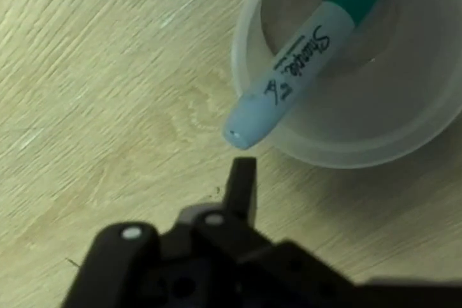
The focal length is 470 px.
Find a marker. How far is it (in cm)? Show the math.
Pixel: (307, 53)
Endpoints: (293, 37), (325, 64)
Span in the image = √((325 − 293)² + (64 − 37)²) = 42 px
Actual span ≈ 2.2 cm
Depth = focal length × actual span / span in the image = 470 × 2.2 / 42 = 24.6 cm
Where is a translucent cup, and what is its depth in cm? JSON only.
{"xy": [414, 88], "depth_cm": 28.8}
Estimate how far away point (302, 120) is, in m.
0.27
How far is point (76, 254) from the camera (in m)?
0.35
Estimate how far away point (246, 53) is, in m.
0.27
